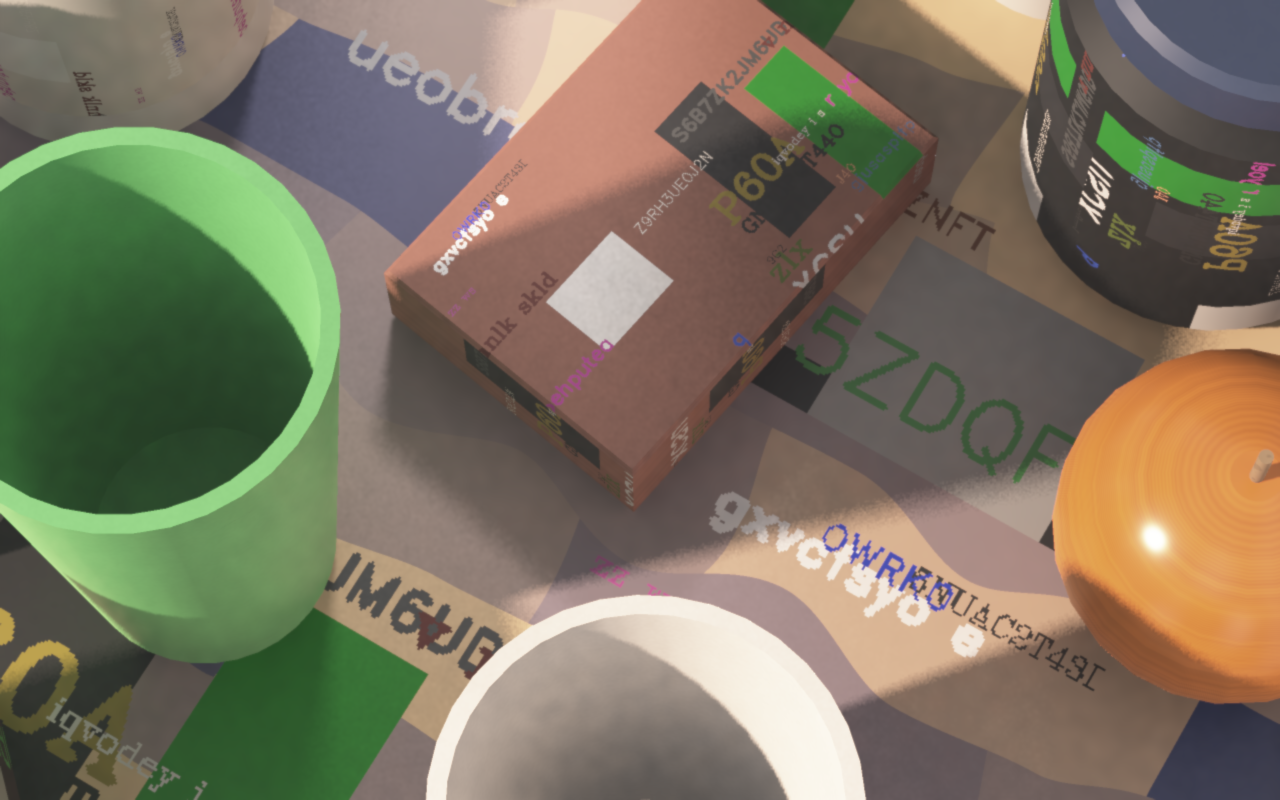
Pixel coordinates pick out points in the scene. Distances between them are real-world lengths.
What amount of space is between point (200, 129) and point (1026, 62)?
0.512 feet

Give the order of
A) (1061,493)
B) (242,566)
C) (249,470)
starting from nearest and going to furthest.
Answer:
(249,470) → (242,566) → (1061,493)

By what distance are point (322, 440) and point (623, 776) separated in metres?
0.095

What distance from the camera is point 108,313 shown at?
0.617m

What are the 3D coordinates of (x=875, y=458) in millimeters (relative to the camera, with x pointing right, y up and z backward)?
(43, -11, -668)

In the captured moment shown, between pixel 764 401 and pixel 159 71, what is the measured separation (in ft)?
0.411

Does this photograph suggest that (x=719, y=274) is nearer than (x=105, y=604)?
No

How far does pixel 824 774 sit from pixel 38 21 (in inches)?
7.60

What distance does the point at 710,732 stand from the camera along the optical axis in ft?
1.992

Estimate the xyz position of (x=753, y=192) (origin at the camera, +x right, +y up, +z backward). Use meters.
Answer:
(0.020, 0.037, -0.661)

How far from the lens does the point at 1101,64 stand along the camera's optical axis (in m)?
0.601

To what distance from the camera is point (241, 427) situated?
26.16 inches

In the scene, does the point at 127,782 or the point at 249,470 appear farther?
the point at 127,782

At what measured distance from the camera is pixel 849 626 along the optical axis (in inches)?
25.90

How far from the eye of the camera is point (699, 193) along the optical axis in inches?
26.03

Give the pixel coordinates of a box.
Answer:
(660, 232)

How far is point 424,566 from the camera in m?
0.662

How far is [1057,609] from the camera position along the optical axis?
65.9 cm
